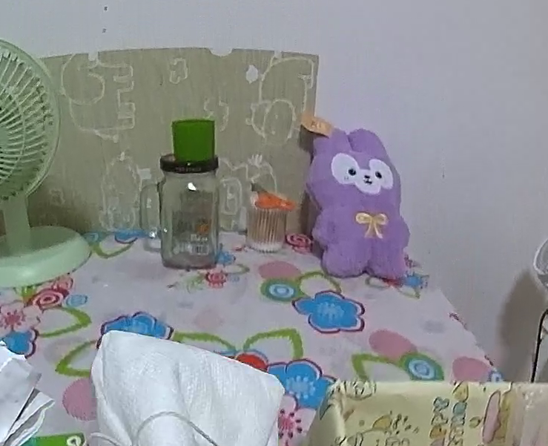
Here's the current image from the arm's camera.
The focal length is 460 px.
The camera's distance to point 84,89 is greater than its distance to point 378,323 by 11.5 centimeters.
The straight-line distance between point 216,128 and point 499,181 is 49.3 centimeters.
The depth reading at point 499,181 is 75.2 centimeters.
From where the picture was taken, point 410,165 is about 72.3 centimeters away.
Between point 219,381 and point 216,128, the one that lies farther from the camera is point 216,128.
